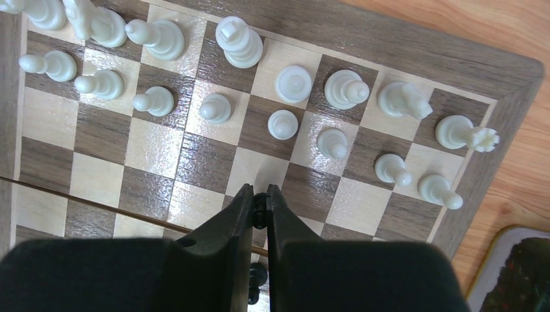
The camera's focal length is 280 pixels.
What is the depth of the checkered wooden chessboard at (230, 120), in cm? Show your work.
Actual span ≈ 25.9 cm
Opposite edges: (20, 118), (486, 123)
Apparent span = √((486 - 20)² + (123 - 118)²) = 466 px
Distance = focal length × actual span / apparent span = 280 × 25.9 / 466 = 15.6 cm
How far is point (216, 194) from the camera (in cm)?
16.4
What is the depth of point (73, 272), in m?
0.031
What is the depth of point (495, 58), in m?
0.140
